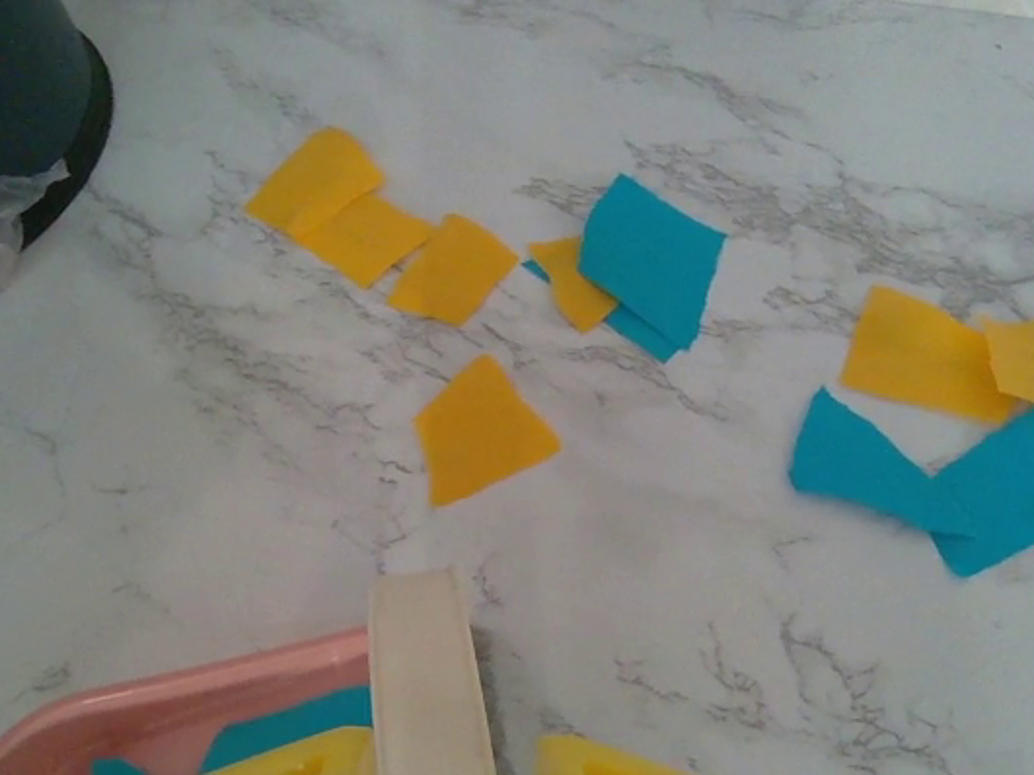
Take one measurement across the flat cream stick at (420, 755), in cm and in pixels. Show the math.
Physical size ≈ 1.3 cm
Opposite edges: (377, 758), (492, 751)
Apparent size = √((492 - 377)² + (758 - 751)²) = 115 px
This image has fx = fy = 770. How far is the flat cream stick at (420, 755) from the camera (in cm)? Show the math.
Distance = focal length · physical size / apparent size = 770 · 1.3 / 115 = 8.7 cm
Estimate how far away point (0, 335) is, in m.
0.33
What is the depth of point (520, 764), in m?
0.24
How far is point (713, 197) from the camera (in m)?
0.33
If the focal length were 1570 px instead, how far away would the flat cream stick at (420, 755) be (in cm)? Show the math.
Distance = focal length · physical size / apparent size = 1570 · 1.3 / 115 = 17.7 cm
